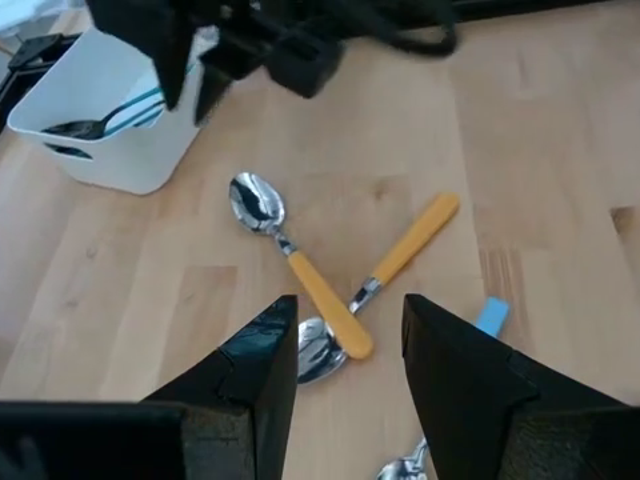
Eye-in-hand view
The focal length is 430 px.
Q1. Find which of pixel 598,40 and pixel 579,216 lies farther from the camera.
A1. Pixel 598,40.

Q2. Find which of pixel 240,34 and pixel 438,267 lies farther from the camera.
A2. Pixel 438,267.

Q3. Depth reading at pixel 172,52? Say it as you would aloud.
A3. Two hundred eighty-one millimetres.

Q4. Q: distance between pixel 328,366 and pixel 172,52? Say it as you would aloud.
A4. Two hundred thirty millimetres.

